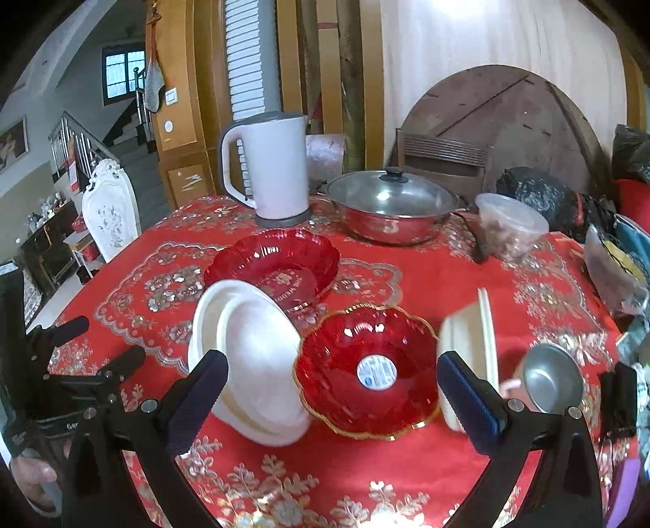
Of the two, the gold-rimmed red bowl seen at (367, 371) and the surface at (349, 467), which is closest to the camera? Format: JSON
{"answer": "surface at (349, 467)"}
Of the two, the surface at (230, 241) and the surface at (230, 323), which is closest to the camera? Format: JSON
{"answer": "surface at (230, 323)"}
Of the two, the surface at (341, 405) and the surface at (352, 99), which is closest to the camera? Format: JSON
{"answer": "surface at (341, 405)"}
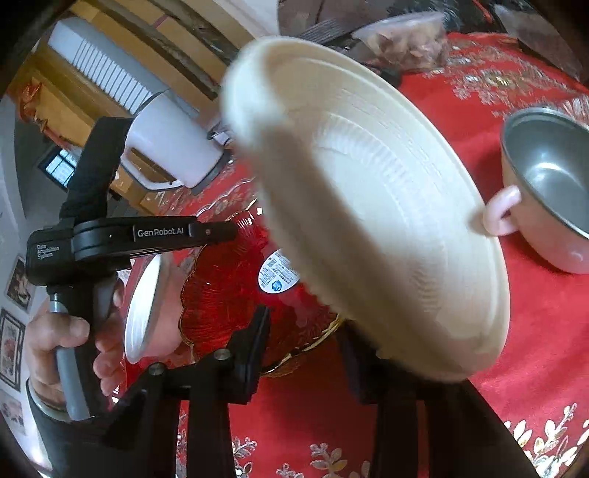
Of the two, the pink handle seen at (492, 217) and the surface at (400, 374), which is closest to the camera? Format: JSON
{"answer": "surface at (400, 374)"}
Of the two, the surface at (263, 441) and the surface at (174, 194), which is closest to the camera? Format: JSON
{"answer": "surface at (263, 441)"}
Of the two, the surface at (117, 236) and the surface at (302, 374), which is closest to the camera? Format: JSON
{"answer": "surface at (117, 236)"}
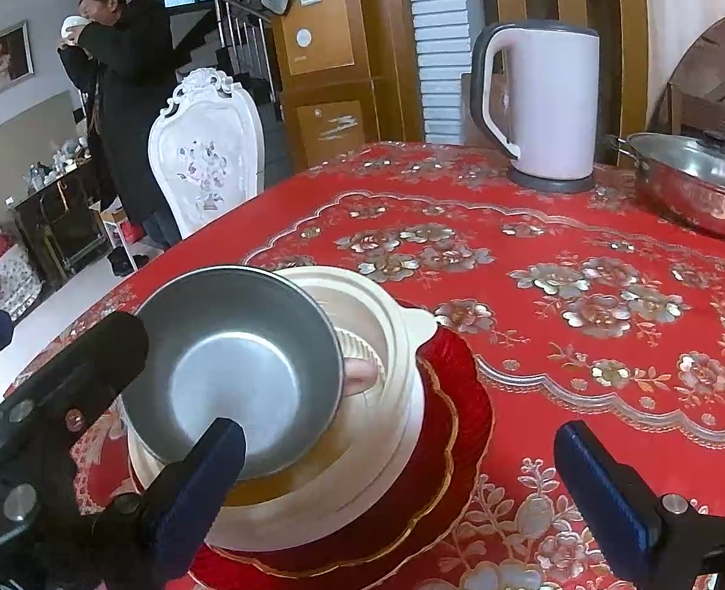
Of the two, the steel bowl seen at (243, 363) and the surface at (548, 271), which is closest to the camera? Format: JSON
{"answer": "steel bowl seen at (243, 363)"}
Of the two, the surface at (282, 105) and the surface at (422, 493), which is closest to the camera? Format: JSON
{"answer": "surface at (422, 493)"}
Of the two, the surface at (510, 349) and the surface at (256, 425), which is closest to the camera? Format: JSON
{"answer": "surface at (256, 425)"}
